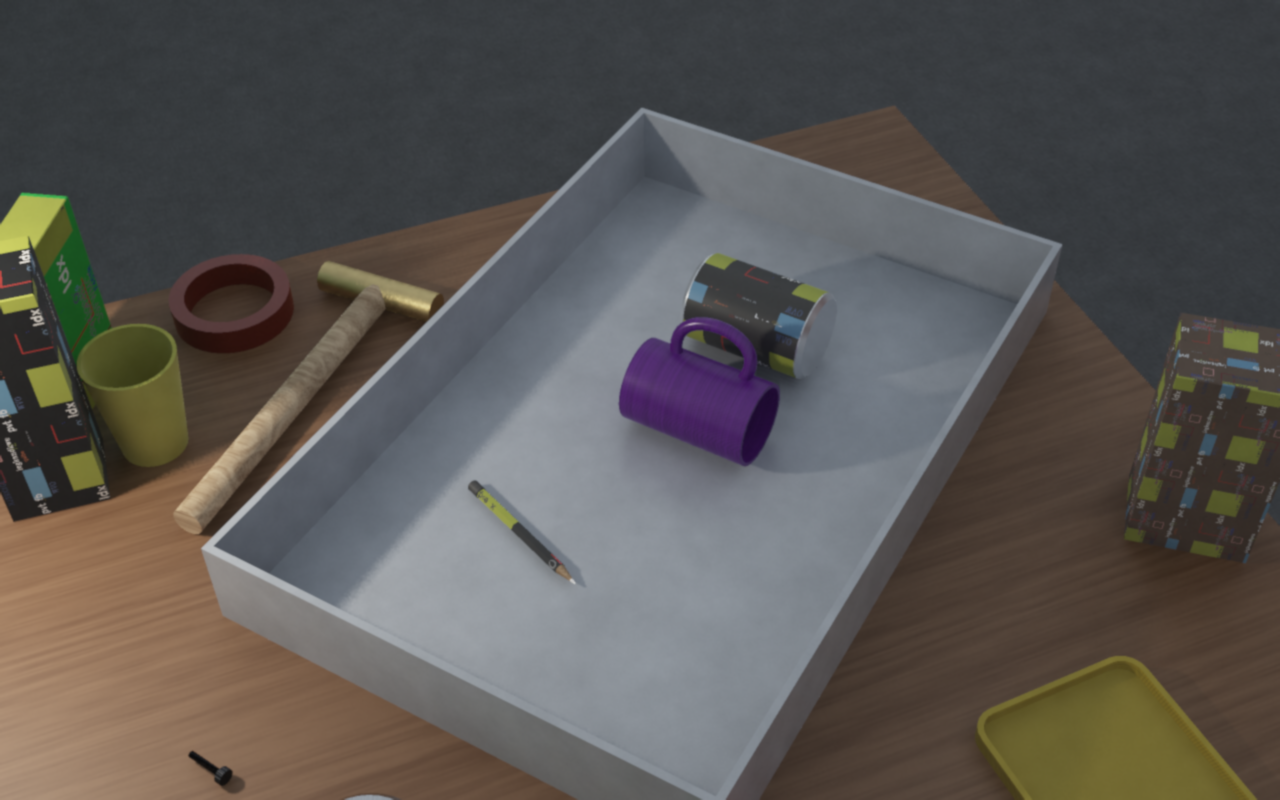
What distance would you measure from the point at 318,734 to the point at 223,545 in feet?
0.479

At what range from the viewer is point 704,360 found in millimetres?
1202

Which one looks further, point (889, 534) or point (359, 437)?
point (359, 437)

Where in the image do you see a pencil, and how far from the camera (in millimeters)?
(519, 530), 1156 millimeters

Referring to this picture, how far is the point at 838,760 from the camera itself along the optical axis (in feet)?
3.375

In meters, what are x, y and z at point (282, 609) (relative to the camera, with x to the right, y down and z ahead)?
(-0.242, 0.142, 1.059)

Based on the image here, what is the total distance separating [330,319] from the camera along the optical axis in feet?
4.399

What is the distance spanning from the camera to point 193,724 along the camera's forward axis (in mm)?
1053

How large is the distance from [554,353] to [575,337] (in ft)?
0.085

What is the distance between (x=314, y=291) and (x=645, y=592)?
44.3 cm

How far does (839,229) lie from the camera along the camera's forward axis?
1392 mm

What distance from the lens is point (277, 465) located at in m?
1.220

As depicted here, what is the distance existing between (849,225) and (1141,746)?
21.28 inches

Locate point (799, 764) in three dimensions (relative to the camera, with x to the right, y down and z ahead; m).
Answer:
(0.105, 0.240, 1.027)

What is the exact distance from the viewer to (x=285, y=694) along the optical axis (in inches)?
42.10

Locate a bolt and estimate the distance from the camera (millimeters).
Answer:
(219, 774), 1013 millimeters

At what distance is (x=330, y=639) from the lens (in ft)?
3.444

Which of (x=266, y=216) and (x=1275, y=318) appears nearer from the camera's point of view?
(x=1275, y=318)

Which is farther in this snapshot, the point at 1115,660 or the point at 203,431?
the point at 203,431
